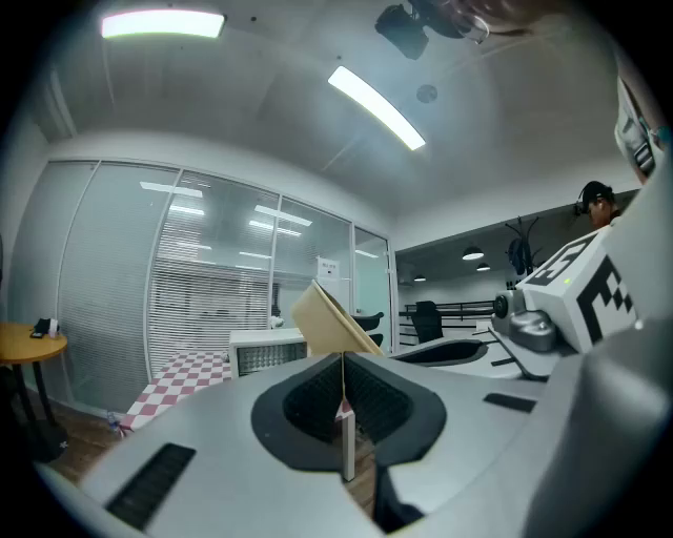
<question>Camera-to-spot at pixel <288, 272> range? In metres, please. Return JSON.</question>
<answer>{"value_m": 1.58}</answer>
<question>Please identify which of the spot at pixel <471, 281> and the spot at pixel <241, 336> is nearest the camera. Return JSON.</question>
<answer>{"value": "spot at pixel <241, 336>"}</answer>
<question>depth of the spot at pixel <432, 261>
In metres, please. Return JSON.</question>
<answer>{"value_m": 5.07}</answer>
<question>The spot at pixel <471, 210> is how far from the camera? In metres, please. Return JSON.</question>
<answer>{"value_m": 1.77}</answer>
<question>Camera-wise, the spot at pixel <369, 253> or the spot at pixel <225, 312>, which is closer? Return JSON.</question>
<answer>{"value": "spot at pixel <225, 312>"}</answer>
